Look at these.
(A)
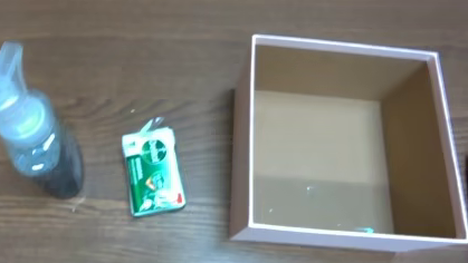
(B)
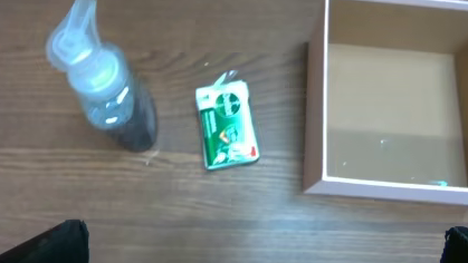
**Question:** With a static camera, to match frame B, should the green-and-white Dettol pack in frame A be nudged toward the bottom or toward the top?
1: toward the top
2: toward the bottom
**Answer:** 1

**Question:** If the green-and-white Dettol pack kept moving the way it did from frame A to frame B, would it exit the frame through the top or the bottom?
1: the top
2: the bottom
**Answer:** 1

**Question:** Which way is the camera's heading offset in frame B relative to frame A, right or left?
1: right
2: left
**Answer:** 2

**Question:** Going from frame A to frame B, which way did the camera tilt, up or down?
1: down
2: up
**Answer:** 1

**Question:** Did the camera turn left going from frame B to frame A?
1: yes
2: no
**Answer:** 2

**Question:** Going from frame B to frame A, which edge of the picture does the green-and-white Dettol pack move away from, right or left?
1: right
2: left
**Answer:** 1

